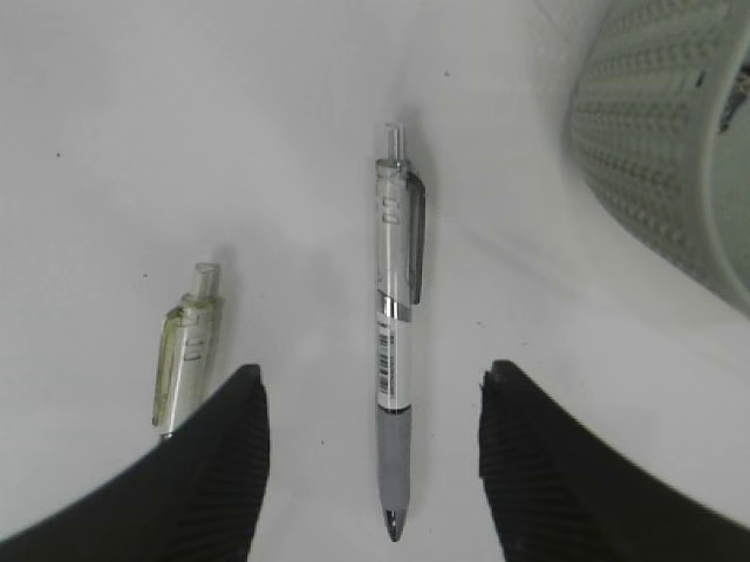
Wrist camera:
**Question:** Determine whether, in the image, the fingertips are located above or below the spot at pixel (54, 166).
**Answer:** below

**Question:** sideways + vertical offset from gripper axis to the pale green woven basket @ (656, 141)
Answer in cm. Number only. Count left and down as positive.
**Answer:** [-5.4, -4.8]

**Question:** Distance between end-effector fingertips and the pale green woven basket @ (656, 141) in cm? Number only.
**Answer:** 7.3

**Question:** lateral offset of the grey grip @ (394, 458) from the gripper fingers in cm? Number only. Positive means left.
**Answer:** -0.8

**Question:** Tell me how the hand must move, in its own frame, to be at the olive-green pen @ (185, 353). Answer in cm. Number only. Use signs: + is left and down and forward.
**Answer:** [5.9, 3.0, 5.7]

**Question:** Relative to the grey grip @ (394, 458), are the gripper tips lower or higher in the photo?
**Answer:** higher

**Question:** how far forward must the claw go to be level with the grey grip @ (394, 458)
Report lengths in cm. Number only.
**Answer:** 5.3

